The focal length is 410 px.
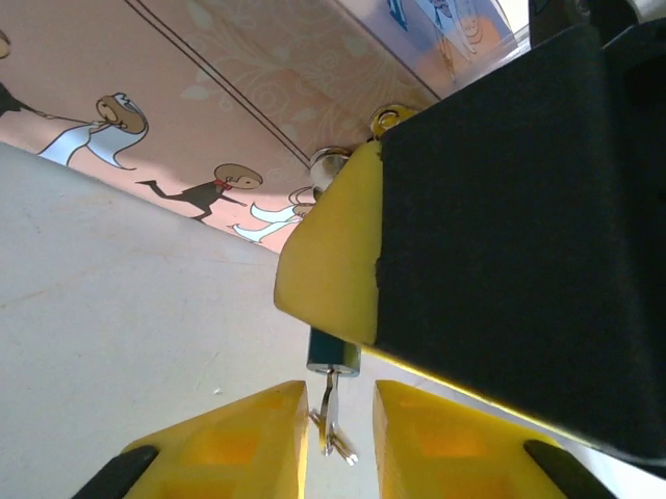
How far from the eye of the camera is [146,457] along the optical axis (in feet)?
0.20

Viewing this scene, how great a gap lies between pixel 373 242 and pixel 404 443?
0.03 meters

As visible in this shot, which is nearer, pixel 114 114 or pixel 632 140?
pixel 632 140

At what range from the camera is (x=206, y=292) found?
0.433ft

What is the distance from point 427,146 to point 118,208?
0.314ft

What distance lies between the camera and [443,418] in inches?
2.81

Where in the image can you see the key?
[330, 400]

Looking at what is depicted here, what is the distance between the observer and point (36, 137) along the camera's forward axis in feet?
0.34

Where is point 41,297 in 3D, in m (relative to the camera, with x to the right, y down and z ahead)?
(-0.071, 0.012, 0.099)

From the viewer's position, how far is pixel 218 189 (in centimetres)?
11.9

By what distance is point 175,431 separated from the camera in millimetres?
68

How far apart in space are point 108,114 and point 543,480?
110 mm

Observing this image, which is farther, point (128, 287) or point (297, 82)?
point (128, 287)

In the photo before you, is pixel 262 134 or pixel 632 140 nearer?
pixel 632 140

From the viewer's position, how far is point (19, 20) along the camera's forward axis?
0.08 m

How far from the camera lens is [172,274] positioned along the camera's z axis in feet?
0.41

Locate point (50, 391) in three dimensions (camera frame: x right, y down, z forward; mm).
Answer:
(-65, 33, 93)
